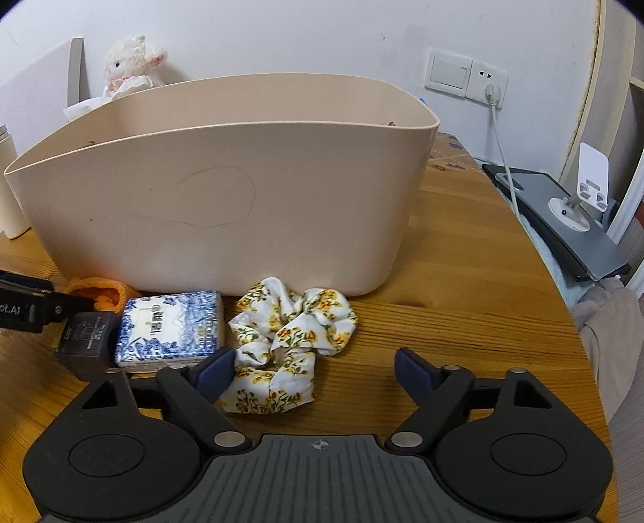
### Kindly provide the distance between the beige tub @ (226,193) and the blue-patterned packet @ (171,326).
0.079 m

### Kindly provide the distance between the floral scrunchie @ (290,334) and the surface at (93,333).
0.113 m

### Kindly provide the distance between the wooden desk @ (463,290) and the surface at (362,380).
0.111 m

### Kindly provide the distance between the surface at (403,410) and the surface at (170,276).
0.154 m

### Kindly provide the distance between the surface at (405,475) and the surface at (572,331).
0.236 m

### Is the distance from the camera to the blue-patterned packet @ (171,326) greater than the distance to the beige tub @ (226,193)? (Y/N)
Y

